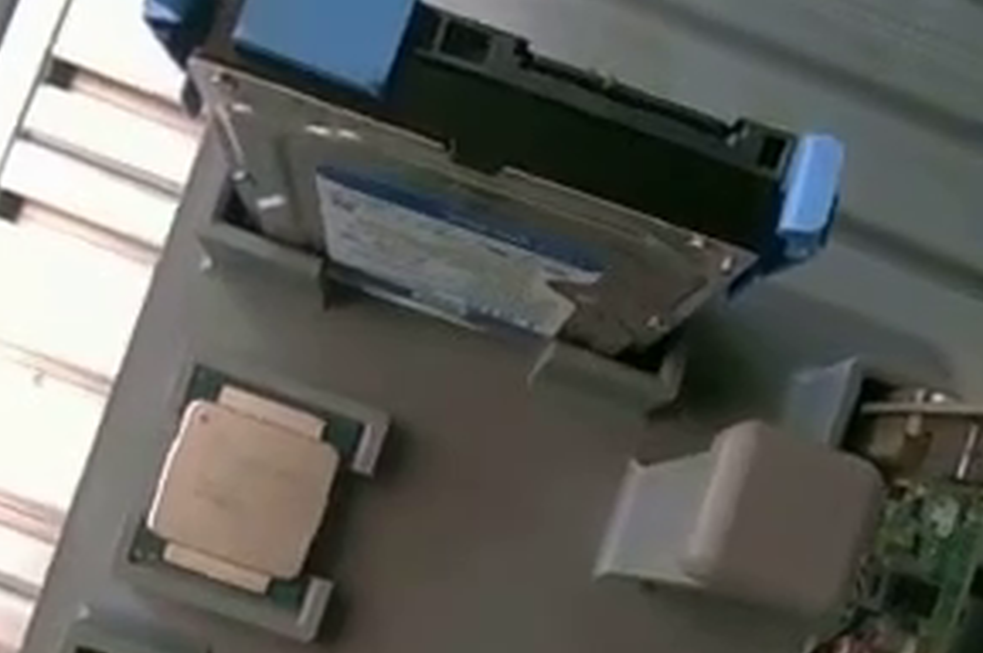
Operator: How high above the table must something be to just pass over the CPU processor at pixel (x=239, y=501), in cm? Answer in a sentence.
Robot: It reaches 2.3 centimetres.
